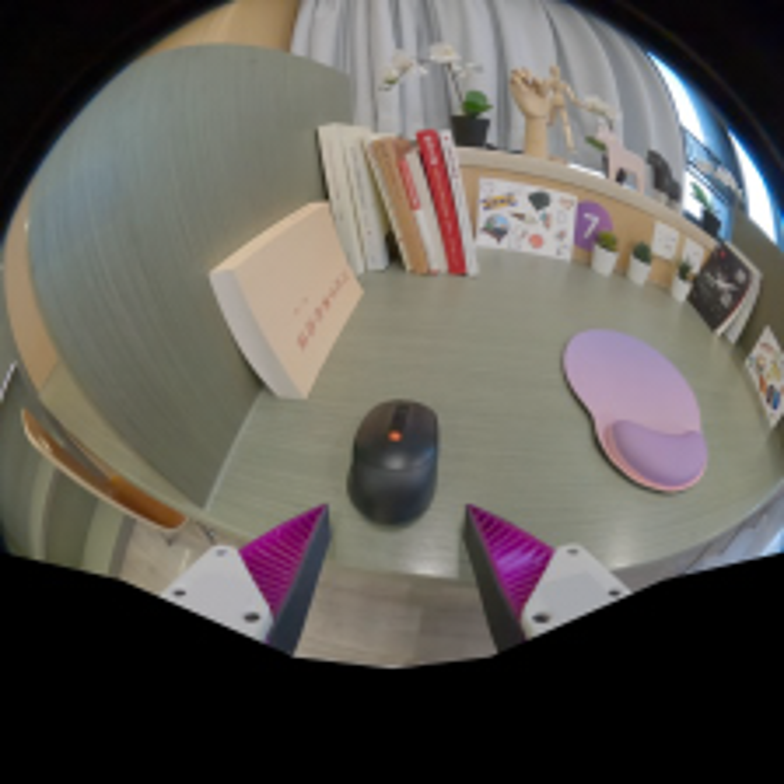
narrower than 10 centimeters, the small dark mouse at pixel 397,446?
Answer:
Yes.
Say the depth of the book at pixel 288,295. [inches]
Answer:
Depth: 11.1 inches.
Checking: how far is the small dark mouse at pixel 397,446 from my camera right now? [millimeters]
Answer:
It's roughly 212 millimeters from the lens.
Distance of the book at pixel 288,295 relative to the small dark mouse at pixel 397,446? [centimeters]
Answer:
Straight line: 18.3 centimeters.
